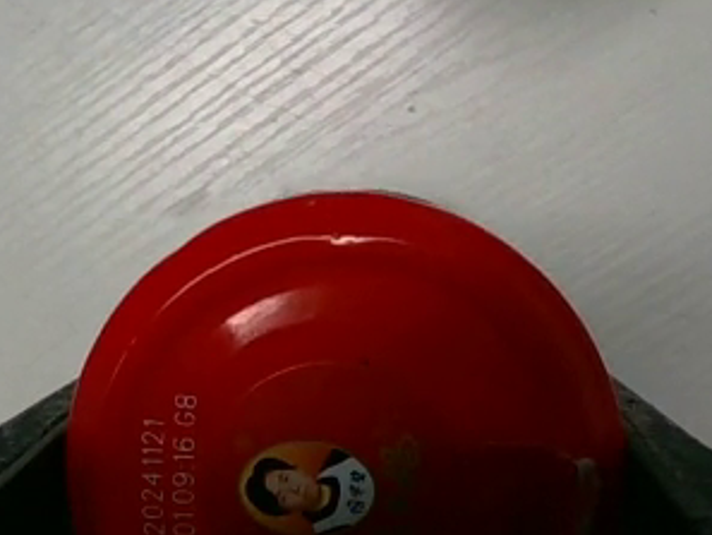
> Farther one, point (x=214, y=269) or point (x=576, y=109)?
point (x=576, y=109)
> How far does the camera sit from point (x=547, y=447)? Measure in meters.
0.106m
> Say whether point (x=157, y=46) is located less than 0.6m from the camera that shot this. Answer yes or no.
yes
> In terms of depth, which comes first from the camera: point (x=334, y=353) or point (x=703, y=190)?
point (x=334, y=353)
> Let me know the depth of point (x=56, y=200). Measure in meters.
0.246m
